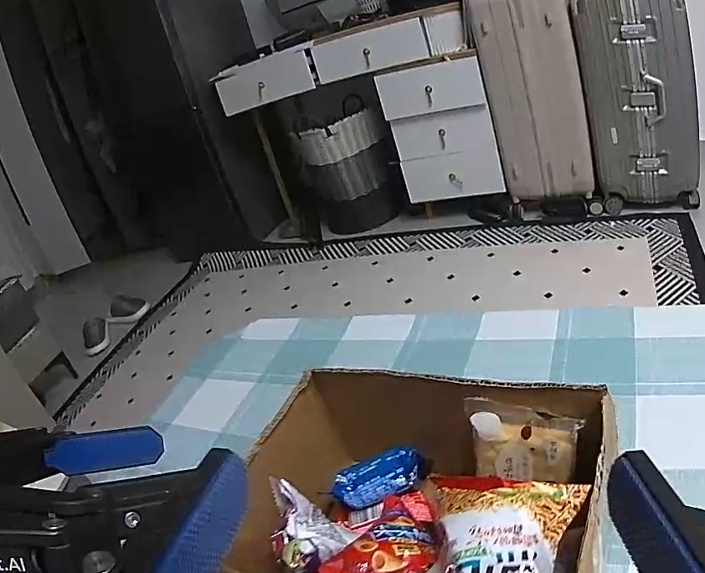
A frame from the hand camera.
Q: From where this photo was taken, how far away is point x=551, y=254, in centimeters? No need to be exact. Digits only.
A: 164
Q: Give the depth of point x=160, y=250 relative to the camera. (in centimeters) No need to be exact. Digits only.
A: 291
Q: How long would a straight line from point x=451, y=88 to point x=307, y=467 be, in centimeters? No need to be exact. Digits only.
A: 169
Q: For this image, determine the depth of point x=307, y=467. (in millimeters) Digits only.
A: 362
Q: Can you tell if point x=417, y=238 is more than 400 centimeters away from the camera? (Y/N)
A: N.
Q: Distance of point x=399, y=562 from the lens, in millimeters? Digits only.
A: 239
